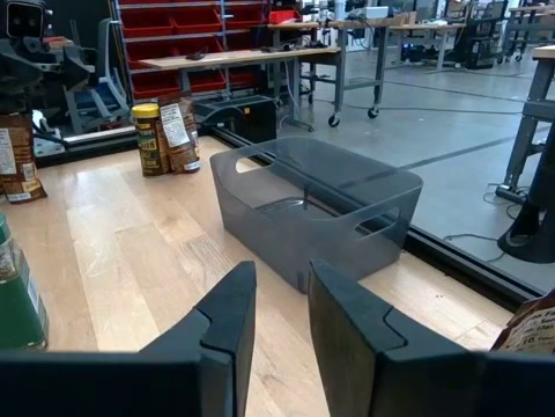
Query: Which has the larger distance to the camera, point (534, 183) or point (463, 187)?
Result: Point (463, 187)
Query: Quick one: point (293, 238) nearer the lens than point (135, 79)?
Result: Yes
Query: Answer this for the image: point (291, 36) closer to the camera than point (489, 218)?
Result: No
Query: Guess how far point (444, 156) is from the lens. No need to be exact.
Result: 10 feet
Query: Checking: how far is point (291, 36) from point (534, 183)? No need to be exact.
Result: 9 feet
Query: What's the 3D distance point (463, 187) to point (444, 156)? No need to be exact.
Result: 2 feet
